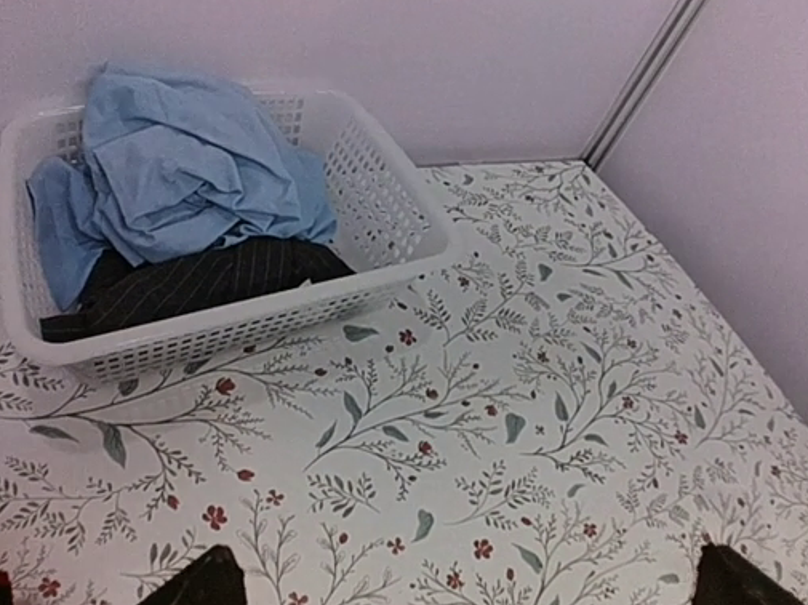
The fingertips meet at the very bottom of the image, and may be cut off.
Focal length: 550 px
[INFO] the blue cloth at x=189, y=172 sideways distance from gripper (centimeters): 20.8 left
[INFO] the basket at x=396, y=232 left or right of hand: left
[INFO] the basket distance along gripper axis (centimeters): 40.4
